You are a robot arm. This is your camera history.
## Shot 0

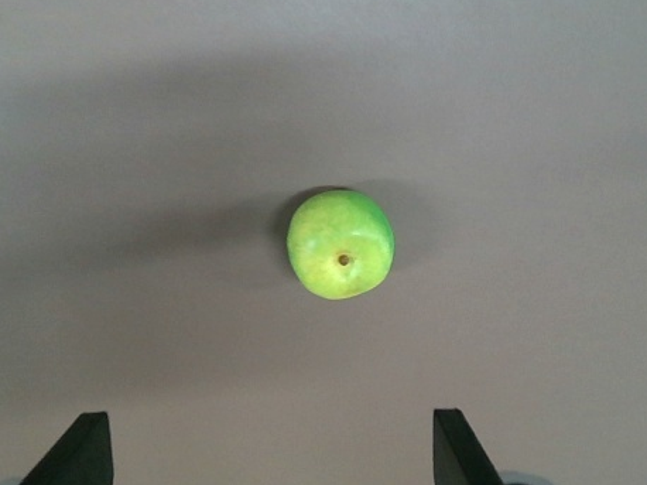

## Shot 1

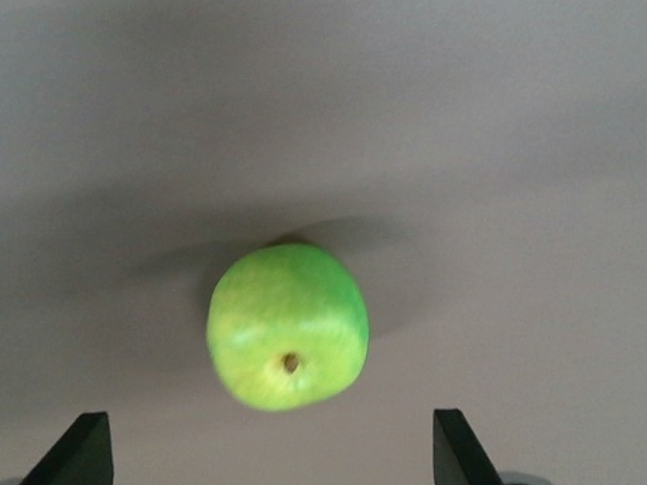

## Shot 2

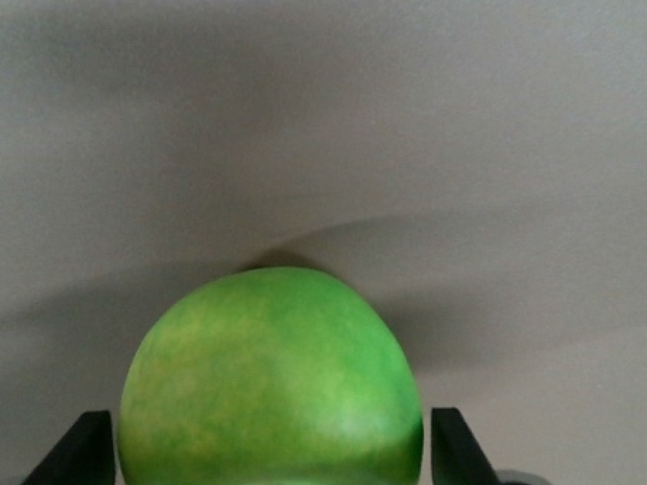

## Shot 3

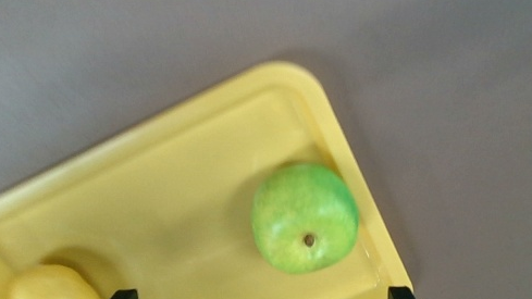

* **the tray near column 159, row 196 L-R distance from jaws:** left by 9.8 cm
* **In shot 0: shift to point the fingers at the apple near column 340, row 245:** right by 3.7 cm / up by 1.5 cm
